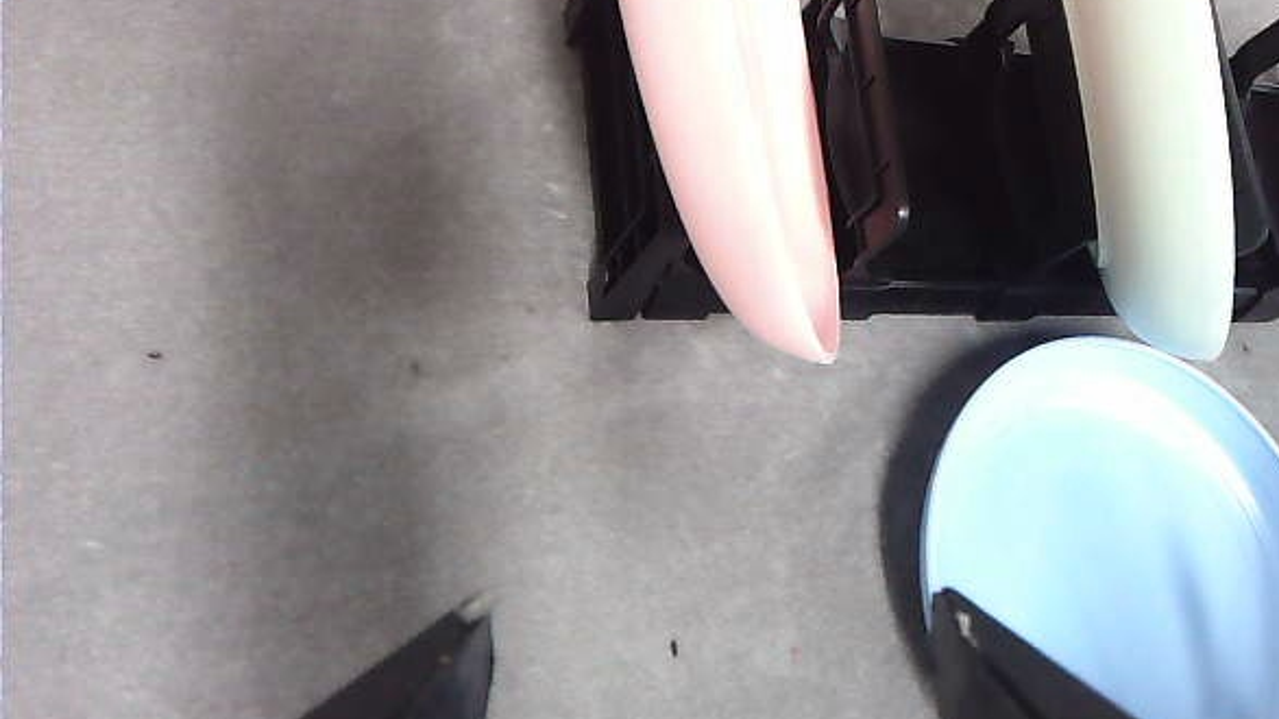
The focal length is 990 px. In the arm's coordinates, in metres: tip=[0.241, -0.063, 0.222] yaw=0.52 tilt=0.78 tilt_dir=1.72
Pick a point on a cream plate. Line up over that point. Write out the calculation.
Cream plate: pixel (1142, 105)
Spot straight below the gripper: (499, 706)
Offset right in the picture ~ 0.146 m
Offset up in the picture ~ 0.153 m
Picture right, in the arm's axes = (cos(yaw), sin(yaw)) = (cos(0.52), sin(0.52)) = (0.868, 0.497)
Picture up, in the arm's axes = (-sin(yaw), cos(yaw)) = (-0.497, 0.868)
Move = offset right * picture right + offset up * picture up = 0.146 * (0.868, 0.497) + 0.153 * (-0.497, 0.868) = (0.051, 0.205) m
New position = tip + move = (0.241, -0.063) + (0.051, 0.205) = (0.292, 0.142) m
Distance to move = sqrt(0.051**2 + 0.205**2) = 0.211 m
Lined up already (within 0.02 m)? 0.211 >= 0.02, so no
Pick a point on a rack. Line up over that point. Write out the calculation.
Rack: pixel (959, 144)
Spot straight below the gripper: (499, 706)
Offset right in the picture ~ 0.168 m
Offset up in the picture ~ 0.219 m
Picture right, in the arm's axes = (cos(yaw), sin(yaw)) = (cos(0.52), sin(0.52)) = (0.868, 0.497)
Picture up, in the arm's axes = (-sin(yaw), cos(yaw)) = (-0.497, 0.868)
Move = offset right * picture right + offset up * picture up = 0.168 * (0.868, 0.497) + 0.219 * (-0.497, 0.868) = (0.037, 0.274) m
New position = tip + move = (0.241, -0.063) + (0.037, 0.274) = (0.278, 0.211) m
Distance to move = sqrt(0.037**2 + 0.274**2) = 0.276 m
Lined up already (within 0.02 m)? 0.276 >= 0.02, so no
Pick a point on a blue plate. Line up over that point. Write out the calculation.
Blue plate: pixel (1134, 561)
Spot straight below the gripper: (499, 706)
Offset right in the picture ~ 0.246 m
Offset up in the picture ~ 0.056 m
Picture right, in the arm's axes = (cos(yaw), sin(yaw)) = (cos(0.52), sin(0.52)) = (0.868, 0.497)
Picture up, in the arm's axes = (-sin(yaw), cos(yaw)) = (-0.497, 0.868)
Move = offset right * picture right + offset up * picture up = 0.246 * (0.868, 0.497) + 0.056 * (-0.497, 0.868) = (0.186, 0.171) m
New position = tip + move = (0.241, -0.063) + (0.186, 0.171) = (0.427, 0.108) m
Distance to move = sqrt(0.186**2 + 0.171**2) = 0.253 m
Lined up already (within 0.02 m)? 0.253 >= 0.02, so no
